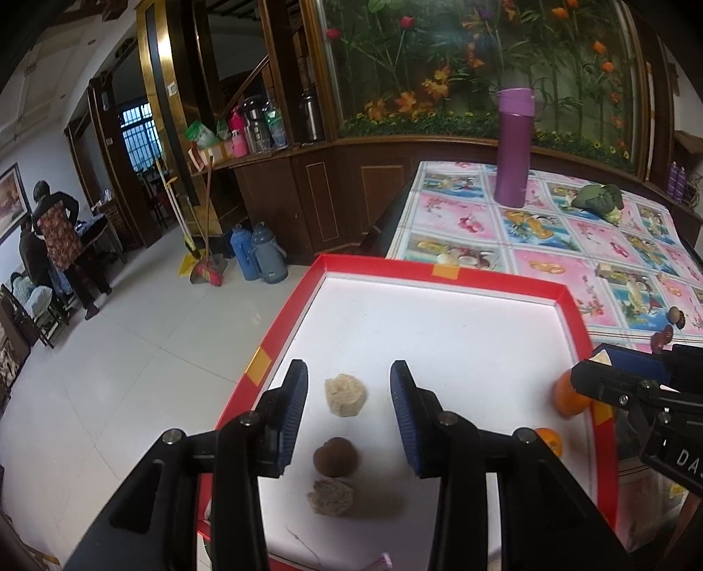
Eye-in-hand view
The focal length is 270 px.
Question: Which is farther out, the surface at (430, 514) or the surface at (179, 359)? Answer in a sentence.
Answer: Out of the surface at (430, 514) and the surface at (179, 359), the one further from the camera is the surface at (179, 359).

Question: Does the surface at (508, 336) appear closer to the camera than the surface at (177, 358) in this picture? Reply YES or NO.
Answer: YES

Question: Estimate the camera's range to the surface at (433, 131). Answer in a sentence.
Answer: The surface at (433, 131) appears at a camera distance of 111.9 centimetres.

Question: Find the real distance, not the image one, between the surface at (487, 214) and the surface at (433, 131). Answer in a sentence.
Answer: Between the surface at (487, 214) and the surface at (433, 131), the distance is 101.6 centimetres.

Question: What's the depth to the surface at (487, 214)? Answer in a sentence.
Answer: The distance from the camera to the surface at (487, 214) is 39.6 centimetres.

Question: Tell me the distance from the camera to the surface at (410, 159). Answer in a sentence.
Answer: From the look of it, the surface at (410, 159) is 121.1 centimetres from the camera.

